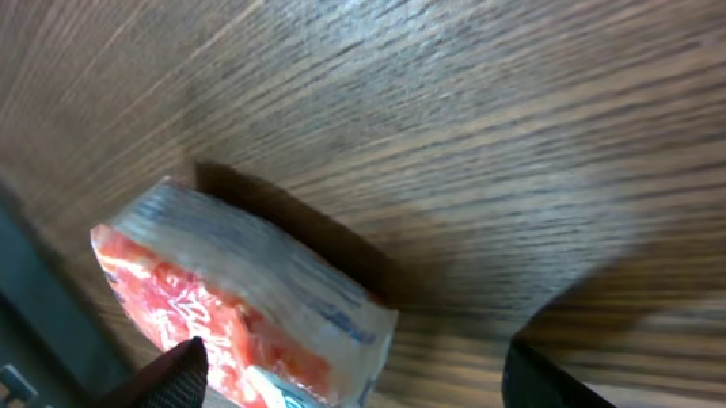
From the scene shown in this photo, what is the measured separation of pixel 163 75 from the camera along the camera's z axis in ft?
0.357

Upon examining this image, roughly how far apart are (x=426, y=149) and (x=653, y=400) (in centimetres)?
6.5

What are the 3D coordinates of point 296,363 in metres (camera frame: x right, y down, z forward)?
(-0.014, 0.033, 0.090)

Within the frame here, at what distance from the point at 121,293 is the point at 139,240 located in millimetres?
22

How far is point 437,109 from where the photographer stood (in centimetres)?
7.5

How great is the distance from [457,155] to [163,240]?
6.7 centimetres

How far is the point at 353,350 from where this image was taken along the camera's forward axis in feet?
0.304

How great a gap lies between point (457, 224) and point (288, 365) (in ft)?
0.148

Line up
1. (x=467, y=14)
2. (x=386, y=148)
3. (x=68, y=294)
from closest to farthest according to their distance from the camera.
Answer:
(x=467, y=14) < (x=386, y=148) < (x=68, y=294)

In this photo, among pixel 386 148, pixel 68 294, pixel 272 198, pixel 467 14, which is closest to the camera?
pixel 467 14

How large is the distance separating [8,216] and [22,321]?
0.061 m

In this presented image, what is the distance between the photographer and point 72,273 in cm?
24.2

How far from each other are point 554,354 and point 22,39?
0.573ft

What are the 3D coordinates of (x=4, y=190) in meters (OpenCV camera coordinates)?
(-0.190, -0.007, 0.228)

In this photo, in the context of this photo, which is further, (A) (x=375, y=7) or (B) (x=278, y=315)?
(B) (x=278, y=315)

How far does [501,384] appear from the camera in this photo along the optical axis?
0.321 feet

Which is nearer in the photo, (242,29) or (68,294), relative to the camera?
(242,29)

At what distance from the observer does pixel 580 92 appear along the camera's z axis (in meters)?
0.063

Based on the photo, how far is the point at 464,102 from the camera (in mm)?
72

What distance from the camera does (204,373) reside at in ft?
0.308

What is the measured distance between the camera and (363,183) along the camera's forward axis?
9.4 cm

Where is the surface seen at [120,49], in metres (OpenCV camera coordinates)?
(-0.063, -0.040, 0.112)
